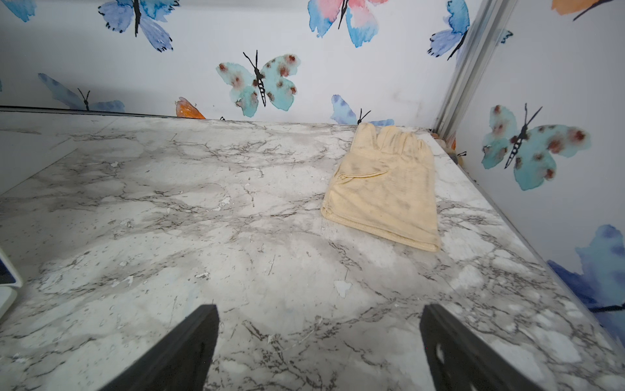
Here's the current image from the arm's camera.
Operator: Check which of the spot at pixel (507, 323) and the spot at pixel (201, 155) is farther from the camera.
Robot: the spot at pixel (201, 155)
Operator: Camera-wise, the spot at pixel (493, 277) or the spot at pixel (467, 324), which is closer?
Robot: the spot at pixel (467, 324)
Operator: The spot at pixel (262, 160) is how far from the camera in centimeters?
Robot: roughly 33.2 cm
